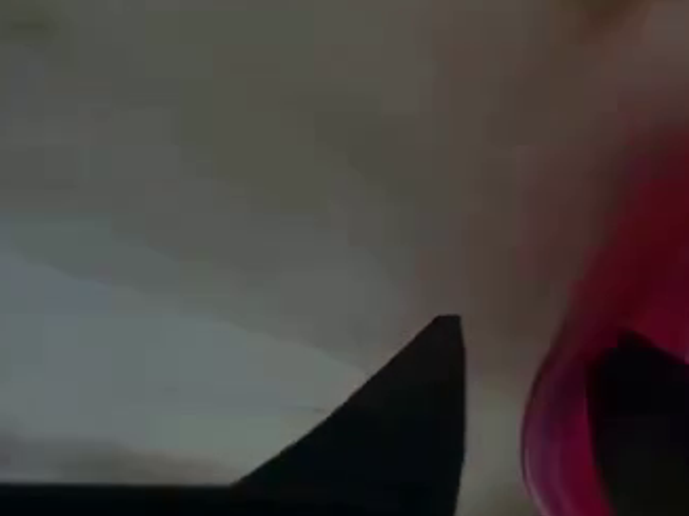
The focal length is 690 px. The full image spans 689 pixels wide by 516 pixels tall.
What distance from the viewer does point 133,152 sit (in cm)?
10.2

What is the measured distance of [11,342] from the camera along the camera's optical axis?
0.123 meters

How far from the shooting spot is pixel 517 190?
4.66 inches

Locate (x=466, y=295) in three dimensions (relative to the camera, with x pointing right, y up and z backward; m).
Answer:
(0.024, -0.008, -0.135)

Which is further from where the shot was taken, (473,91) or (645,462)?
(473,91)

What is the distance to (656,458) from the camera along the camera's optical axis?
0.233ft

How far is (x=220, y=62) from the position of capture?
0.095 metres

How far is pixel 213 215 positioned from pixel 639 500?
0.242 ft

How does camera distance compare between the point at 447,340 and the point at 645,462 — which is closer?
the point at 645,462

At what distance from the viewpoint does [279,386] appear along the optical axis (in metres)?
0.143

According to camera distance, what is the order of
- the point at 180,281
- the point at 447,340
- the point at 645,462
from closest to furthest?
the point at 645,462
the point at 447,340
the point at 180,281

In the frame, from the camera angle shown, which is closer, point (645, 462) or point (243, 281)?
point (645, 462)

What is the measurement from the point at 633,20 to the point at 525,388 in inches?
3.63

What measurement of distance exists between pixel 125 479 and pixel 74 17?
102 mm

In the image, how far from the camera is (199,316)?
12.6 cm

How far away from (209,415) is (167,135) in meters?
0.066

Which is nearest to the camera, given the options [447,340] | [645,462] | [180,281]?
[645,462]

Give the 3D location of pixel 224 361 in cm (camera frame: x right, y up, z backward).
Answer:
(-2.2, -1.9, -13.6)

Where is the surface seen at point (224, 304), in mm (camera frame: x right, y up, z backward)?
(-20, -8, -125)

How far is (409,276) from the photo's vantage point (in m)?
0.128

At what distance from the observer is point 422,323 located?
0.138m

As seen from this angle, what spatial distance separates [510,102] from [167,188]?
0.178ft
